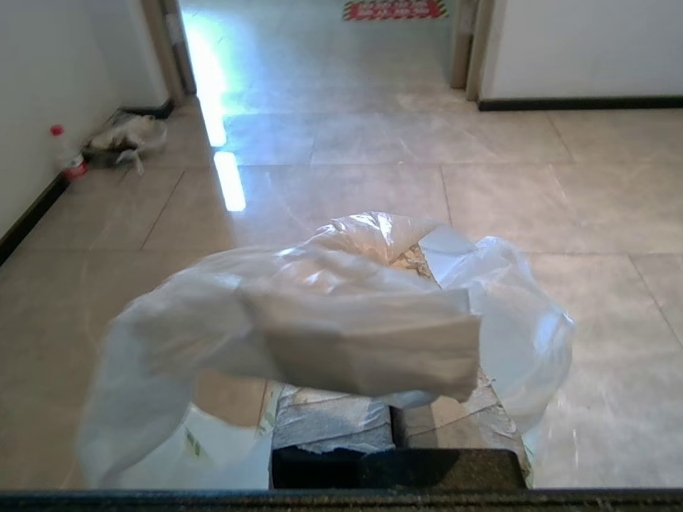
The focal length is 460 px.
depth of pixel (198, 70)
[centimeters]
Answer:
217.0 centimeters
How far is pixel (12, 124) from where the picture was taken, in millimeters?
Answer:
1242 millimeters
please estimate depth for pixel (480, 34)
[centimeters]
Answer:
163.2 centimeters
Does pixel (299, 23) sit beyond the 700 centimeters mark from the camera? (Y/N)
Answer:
N
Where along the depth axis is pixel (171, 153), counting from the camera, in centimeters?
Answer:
159.3 centimeters
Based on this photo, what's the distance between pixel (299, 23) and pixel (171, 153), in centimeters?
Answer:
151.0 centimeters
